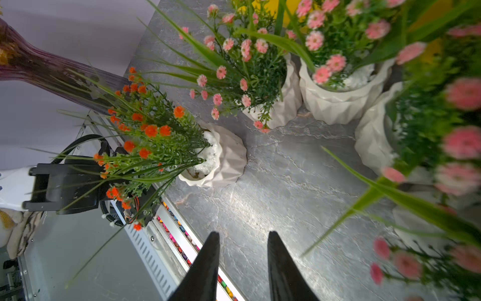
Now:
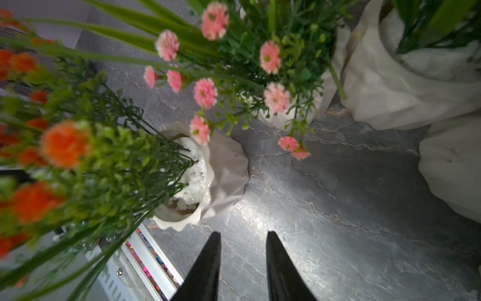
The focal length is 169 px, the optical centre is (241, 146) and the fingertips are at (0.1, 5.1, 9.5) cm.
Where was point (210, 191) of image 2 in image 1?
[219, 160]
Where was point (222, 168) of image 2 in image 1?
[227, 148]
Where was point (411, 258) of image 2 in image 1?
[352, 208]
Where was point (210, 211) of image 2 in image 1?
[219, 175]
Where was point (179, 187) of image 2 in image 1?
[200, 160]
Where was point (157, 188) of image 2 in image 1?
[186, 155]
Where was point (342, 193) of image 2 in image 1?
[308, 168]
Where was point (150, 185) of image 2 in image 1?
[182, 152]
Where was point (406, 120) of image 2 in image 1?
[334, 115]
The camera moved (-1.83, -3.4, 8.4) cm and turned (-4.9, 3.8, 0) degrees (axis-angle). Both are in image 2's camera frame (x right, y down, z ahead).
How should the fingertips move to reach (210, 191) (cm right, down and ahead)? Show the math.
Match in image 1: (219, 160)
Lens distortion: small
With the camera's turn undone = (219, 160) rotated by (4.9, -3.8, 0) degrees = (208, 146)
Parallax in y = 146 - 191 = -45 px
Pixels from centre = 146 - 146 = 0 px
Depth = (focal length * move down - pixels from centre * move ahead) / parallax = (169 * (-3.4) - 0 * 8.4) / (-45) = (-574.6 - 0) / (-45) = -574.6 / (-45) = 12.8 cm
Right of the camera ~ -2.4 cm
Down from the camera ~ 3.2 cm
Offset = (right, down, depth) - fingertips = (-2.4, 3.2, 12.8) - (0.1, 5.1, 9.5) = (-2.5, -1.9, 3.3) cm
Between the fingers? no
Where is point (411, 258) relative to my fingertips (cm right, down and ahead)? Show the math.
Match in image 1: (352, 208)
Lens distortion: small
With the camera's turn undone = (352, 208) rotated by (4.9, -3.8, 0) degrees = (334, 190)
Parallax in x = 334 - 411 = -77 px
Pixels from centre = 334 - 241 = 93 px
Depth = (focal length * move right - pixels from centre * move ahead) / parallax = (169 * (-1.83) - 93 * 8.4) / (-77) = (-309.27 - 781.2) / (-77) = -1090.47 / (-77) = 14.2 cm
Right of the camera ~ 14.3 cm
Down from the camera ~ 8.8 cm
Offset = (right, down, depth) - fingertips = (14.3, 8.8, 14.2) - (0.1, 5.1, 9.5) = (14.2, 3.7, 4.7) cm
Between the fingers? no
